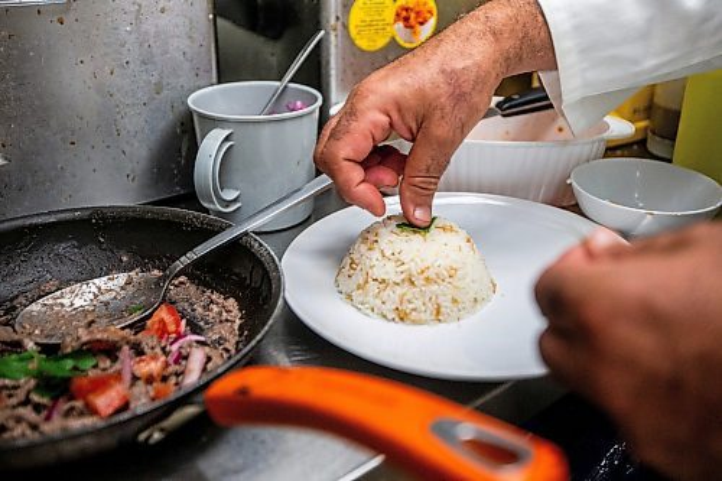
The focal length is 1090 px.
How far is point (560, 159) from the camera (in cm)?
105.7
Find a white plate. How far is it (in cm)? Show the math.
Location: (455, 341)
Opposite edges: (290, 304), (594, 226)
Span in the image = √((594 - 290)² + (304 - 226)²) = 314 px
Real span ≈ 25.2 cm
Distance = focal length × real span / span in the image = 1090 × 25.2 / 314 = 87.5 cm
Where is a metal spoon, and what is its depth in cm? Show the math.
Location: (133, 285)
Opposite edges: (23, 334), (329, 187)
Span in the image = √((329 - 23)² + (334 - 187)²) = 339 px
Real span ≈ 27.5 cm
Distance = focal length × real span / span in the image = 1090 × 27.5 / 339 = 88.4 cm
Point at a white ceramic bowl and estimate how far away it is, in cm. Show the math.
Location: (527, 156)
Opposite edges: (444, 174), (633, 133)
Span in the image = √((633 - 444)² + (174 - 133)²) = 193 px
Real span ≈ 18.8 cm
Distance = focal length × real span / span in the image = 1090 × 18.8 / 193 = 106.2 cm
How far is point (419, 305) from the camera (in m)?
0.875
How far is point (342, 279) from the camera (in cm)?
90.2
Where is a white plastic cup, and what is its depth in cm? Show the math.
Location: (253, 149)
Opposite edges: (257, 81), (262, 228)
Span in the image = √((262 - 257)² + (228 - 81)²) = 147 px
Real span ≈ 13.5 cm
Distance = focal length × real span / span in the image = 1090 × 13.5 / 147 = 100.1 cm
